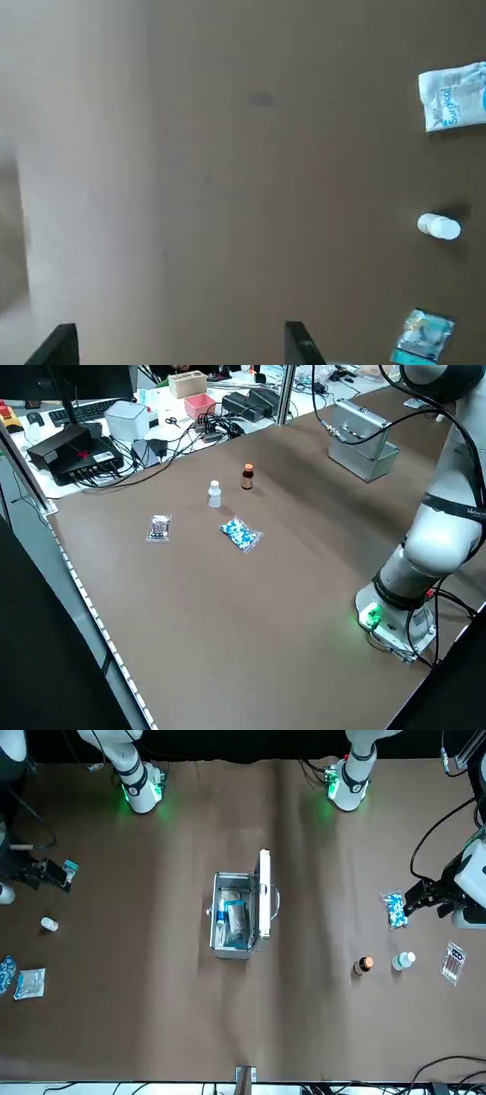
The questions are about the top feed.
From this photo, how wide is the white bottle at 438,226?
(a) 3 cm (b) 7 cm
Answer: a
